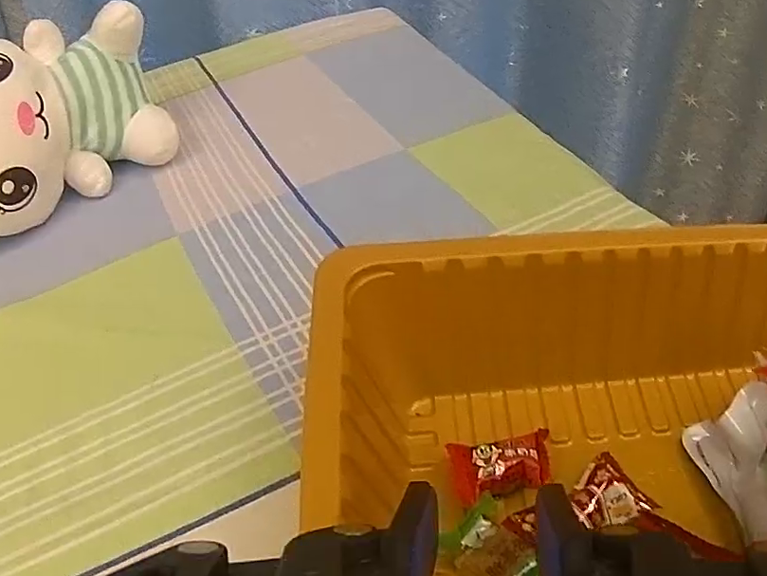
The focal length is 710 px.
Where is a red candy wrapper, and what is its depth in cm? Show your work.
Location: (499, 469)
Opposite edges: (451, 476), (548, 460)
Span in the image = √((548 - 451)² + (476 - 460)²) = 98 px
Real span ≈ 3.7 cm
Depth = focal length × real span / span in the image = 710 × 3.7 / 98 = 26.8 cm
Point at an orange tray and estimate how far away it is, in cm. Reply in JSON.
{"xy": [614, 340], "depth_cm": 30.2}
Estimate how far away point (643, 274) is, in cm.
28.6
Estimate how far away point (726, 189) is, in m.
1.248
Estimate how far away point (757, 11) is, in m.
1.009
